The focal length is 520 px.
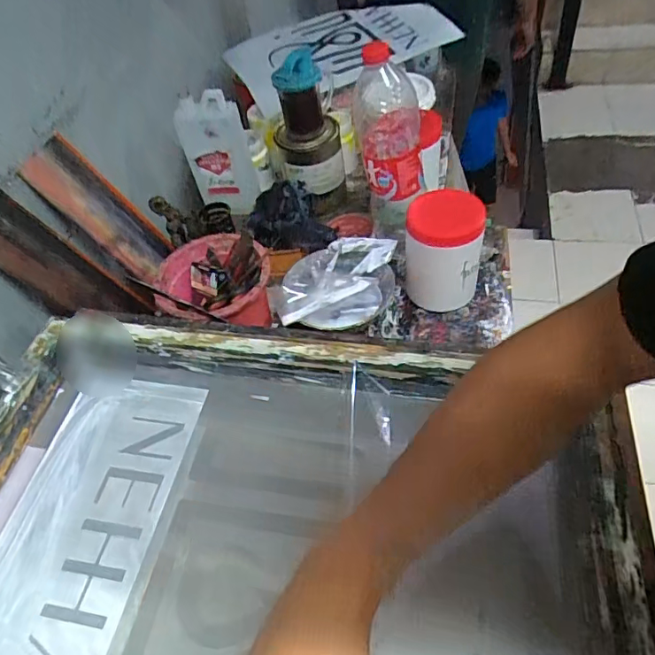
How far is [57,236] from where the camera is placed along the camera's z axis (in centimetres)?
68.5

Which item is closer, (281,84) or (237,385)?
(237,385)

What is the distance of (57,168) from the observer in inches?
27.17

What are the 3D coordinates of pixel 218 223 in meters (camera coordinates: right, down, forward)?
(-0.182, -0.174, 0.870)

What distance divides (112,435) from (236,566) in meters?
0.183

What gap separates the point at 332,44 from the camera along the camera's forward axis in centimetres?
95.3

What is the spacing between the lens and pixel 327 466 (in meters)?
0.460

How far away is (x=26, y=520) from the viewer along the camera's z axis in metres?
0.456

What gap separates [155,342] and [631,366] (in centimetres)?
41.2

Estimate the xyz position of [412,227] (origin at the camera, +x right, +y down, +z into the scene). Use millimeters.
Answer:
(107, -124, 651)

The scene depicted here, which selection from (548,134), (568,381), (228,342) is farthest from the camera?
(548,134)

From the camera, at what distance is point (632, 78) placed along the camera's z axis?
213.6 centimetres

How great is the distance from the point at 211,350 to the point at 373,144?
1.272ft

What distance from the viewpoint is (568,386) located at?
1.058ft

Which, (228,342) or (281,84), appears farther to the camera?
(281,84)

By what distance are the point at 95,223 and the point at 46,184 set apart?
75 millimetres

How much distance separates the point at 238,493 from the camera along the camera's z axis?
453 mm

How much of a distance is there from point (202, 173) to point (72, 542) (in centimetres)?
64.5

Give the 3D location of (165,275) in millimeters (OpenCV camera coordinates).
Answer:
(-222, -71, 713)

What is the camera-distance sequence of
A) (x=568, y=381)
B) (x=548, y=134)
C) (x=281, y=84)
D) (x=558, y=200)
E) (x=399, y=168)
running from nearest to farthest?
(x=568, y=381) → (x=399, y=168) → (x=281, y=84) → (x=558, y=200) → (x=548, y=134)

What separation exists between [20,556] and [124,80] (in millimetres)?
769

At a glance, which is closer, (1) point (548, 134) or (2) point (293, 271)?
(2) point (293, 271)

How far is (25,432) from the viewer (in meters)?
0.497
